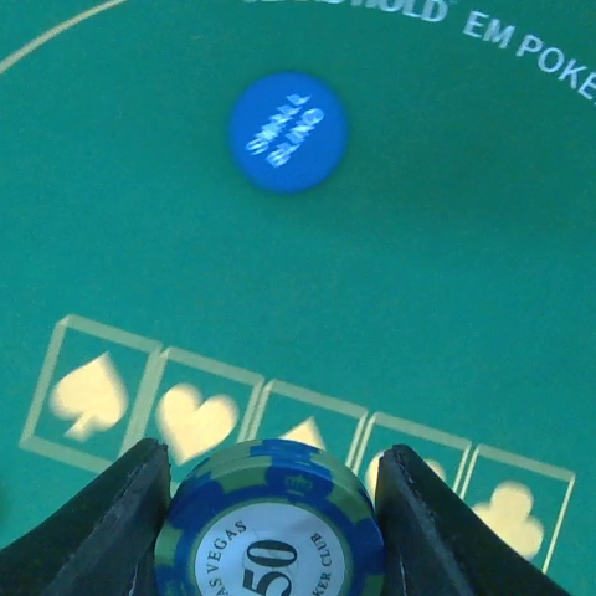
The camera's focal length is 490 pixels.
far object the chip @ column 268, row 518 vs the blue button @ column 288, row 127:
the blue button
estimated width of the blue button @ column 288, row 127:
4.8 centimeters
